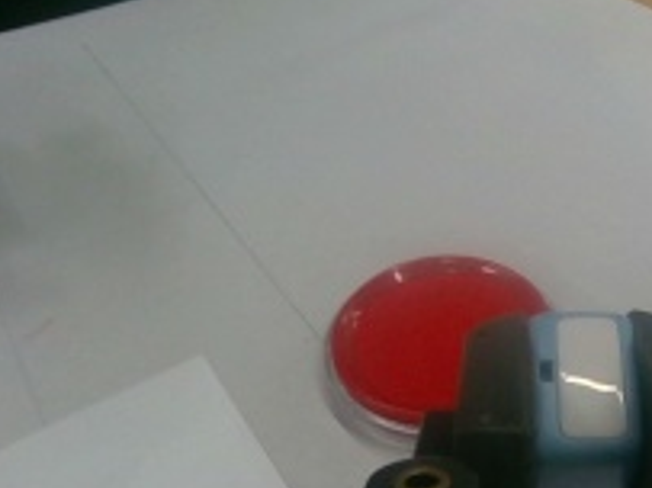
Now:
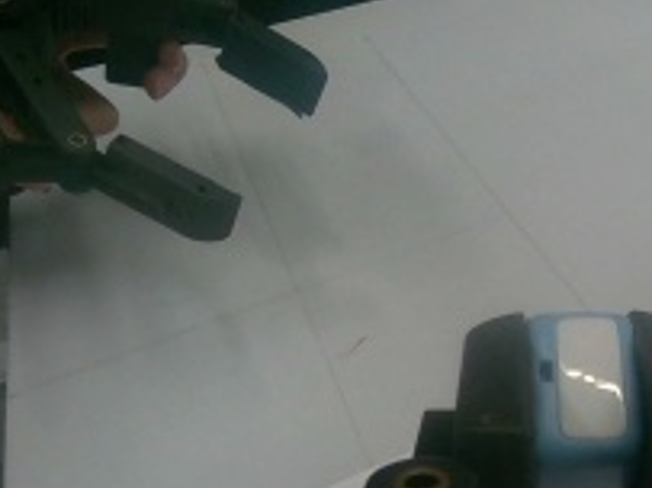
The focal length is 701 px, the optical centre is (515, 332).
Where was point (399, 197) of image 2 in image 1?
[102, 190]
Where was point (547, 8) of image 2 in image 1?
[268, 8]
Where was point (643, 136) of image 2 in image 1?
[341, 118]
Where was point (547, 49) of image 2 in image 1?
[263, 46]
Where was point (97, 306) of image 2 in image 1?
out of view
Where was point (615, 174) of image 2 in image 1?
[309, 154]
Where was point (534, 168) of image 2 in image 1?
[236, 154]
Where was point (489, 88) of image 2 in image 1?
[203, 84]
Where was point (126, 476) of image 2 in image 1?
out of view
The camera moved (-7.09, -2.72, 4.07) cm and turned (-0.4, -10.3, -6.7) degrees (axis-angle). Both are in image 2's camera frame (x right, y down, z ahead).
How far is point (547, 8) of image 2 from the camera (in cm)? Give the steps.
Same point in image 1: (268, 8)
Lens distortion: small
Without the rotation = (268, 8) rotated by (0.4, 10.3, 6.7) degrees = (439, -3)
Parallax in x = 439 - 547 = -108 px
Pixels from centre = 439 - 515 = -76 px
Depth = (focal length * move right - pixels from centre * move ahead) / parallax = (701 * (-7.09) - (-76) * 4.07) / (-108) = (-4970.09 - (-309.32)) / (-108) = -4660.77 / (-108) = 43.2 cm
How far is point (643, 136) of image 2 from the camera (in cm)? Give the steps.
Same point in image 1: (341, 118)
Lens distortion: small
Without the rotation = (341, 118) rotated by (0.4, 10.3, 6.7) degrees = (495, 107)
Parallax in x = 495 - 643 = -148 px
Pixels from centre = 495 - 515 = -20 px
Depth = (focal length * move right - pixels from centre * move ahead) / parallax = (701 * (-7.09) - (-20) * 4.07) / (-148) = (-4970.09 - (-81.4)) / (-148) = -4888.69 / (-148) = 33.0 cm
